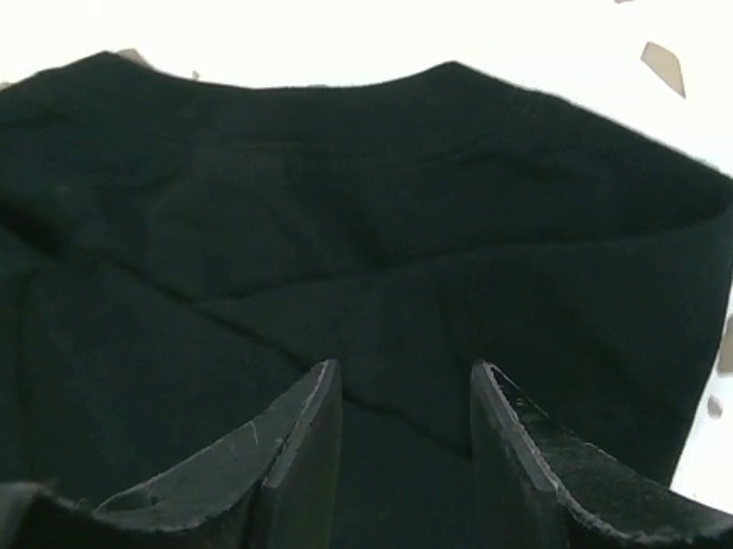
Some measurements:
**Point (310, 334) — depth, in inches? Leave out the unit.**
8.5

**Estimate depth: point (144, 214). Answer in inches. Leave out the unit.**
9.3

**Tell me the distance from the viewpoint to point (224, 398). Answer in inches. Leave out the unit.**
9.1

**what is distance of point (145, 452) to the camera
Answer in inches. Leave out the unit.**
9.7

**How far away from the viewer does point (378, 330) sit, in inches? Leave out the unit.**
8.1

**Guess how far point (560, 433) is from the lens. Answer in inches. Leave out the unit.**
4.0

**Camera distance of point (347, 337), in inches? Leave out the unit.**
8.3

**What is the true 3D distance from point (310, 334) to point (378, 330), in inches? Leave out the unit.**
0.9

